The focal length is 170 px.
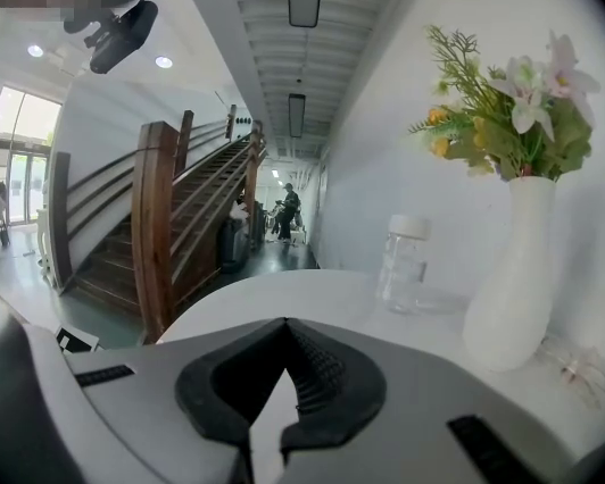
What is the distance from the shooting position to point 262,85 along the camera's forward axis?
1.802 meters

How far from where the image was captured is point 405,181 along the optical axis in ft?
2.403

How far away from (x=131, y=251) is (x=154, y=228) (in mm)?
1168

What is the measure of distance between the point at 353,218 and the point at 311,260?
1739mm

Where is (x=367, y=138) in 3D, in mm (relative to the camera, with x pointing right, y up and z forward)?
(516, 798, 1173)

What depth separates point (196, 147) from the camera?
275.3 centimetres

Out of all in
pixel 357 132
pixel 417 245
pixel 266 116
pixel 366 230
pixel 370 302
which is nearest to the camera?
pixel 417 245

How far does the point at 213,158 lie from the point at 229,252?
1159 mm

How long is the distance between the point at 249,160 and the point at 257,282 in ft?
8.967

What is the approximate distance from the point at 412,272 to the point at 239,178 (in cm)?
262.9

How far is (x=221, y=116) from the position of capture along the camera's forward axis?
3.687m

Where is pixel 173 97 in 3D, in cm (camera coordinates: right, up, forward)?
(-211.6, 243.2, 187.1)

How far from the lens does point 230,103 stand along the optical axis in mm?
4313

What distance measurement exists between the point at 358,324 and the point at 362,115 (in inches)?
66.86

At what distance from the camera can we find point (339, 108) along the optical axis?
85.26 inches

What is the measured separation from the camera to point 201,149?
307.3 cm

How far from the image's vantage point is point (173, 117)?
2050mm

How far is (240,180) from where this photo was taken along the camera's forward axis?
2414 mm

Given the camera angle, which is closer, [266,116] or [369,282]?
[369,282]

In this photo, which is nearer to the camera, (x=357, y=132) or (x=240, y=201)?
(x=357, y=132)

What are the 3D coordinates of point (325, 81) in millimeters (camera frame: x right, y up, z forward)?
(331, 2018, 1678)

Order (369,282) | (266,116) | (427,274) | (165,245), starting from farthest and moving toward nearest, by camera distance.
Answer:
(266,116) > (165,245) > (427,274) > (369,282)

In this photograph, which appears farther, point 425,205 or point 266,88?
point 266,88
